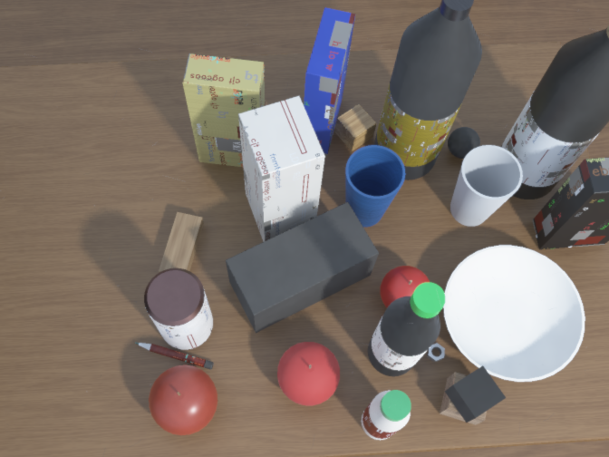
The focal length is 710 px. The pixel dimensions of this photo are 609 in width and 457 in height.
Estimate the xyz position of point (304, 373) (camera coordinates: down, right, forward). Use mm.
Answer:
(162, 0, 799)

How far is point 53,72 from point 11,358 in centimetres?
41.5

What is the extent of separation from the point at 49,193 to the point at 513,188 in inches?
23.52

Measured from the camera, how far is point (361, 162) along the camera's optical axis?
34.77 inches

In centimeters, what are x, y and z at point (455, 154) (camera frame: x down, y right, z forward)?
(-9.9, 20.3, 96.5)

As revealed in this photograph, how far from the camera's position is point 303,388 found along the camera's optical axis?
2.618ft

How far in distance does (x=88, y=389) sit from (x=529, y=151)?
0.60 metres

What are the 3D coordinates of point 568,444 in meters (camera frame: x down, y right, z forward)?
(0.474, 0.579, 1.580)

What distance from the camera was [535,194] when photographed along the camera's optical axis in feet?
3.12

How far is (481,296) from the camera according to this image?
90.7 cm

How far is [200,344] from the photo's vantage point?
2.843 feet

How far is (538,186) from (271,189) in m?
0.37

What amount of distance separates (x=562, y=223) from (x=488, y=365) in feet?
0.63

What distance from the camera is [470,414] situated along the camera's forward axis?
2.557ft

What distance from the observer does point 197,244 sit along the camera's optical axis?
920 millimetres

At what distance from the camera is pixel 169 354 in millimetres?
859

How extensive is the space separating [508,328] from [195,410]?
0.40 metres

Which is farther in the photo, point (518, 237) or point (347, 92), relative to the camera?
point (347, 92)

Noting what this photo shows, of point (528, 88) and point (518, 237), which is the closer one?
point (518, 237)

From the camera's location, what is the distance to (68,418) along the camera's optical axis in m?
0.83
